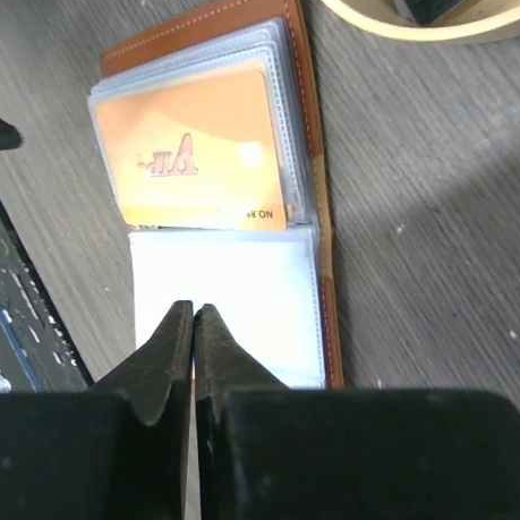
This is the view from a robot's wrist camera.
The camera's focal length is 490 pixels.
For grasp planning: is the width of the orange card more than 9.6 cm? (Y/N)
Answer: N.
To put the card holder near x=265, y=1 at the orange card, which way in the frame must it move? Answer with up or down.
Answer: down
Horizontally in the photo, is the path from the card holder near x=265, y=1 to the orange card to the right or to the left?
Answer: left
